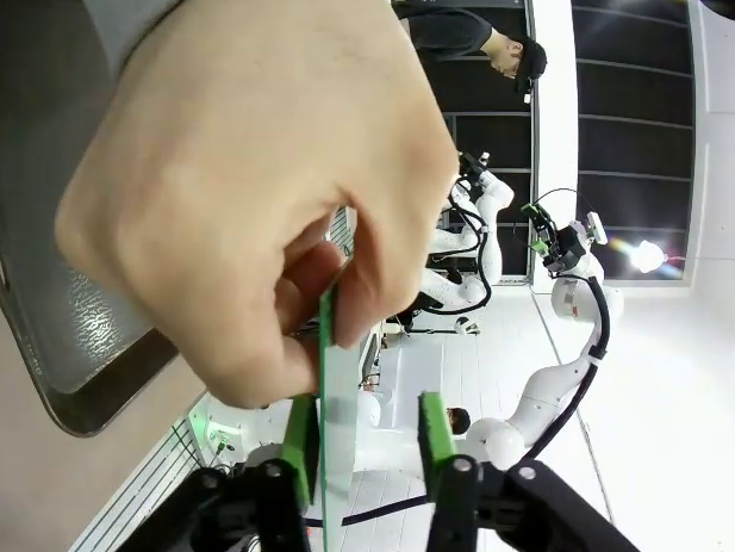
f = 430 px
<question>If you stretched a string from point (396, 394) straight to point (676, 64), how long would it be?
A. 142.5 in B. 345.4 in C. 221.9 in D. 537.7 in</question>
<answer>C.</answer>
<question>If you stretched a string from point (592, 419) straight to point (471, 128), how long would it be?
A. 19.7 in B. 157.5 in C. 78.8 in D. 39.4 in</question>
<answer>B.</answer>
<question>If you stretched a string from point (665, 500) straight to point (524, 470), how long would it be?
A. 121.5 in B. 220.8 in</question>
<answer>A.</answer>
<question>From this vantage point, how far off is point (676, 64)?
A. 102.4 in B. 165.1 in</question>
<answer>B.</answer>
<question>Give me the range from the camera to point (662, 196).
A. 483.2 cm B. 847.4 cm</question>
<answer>A.</answer>
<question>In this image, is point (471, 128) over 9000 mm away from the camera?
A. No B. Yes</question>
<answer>A.</answer>
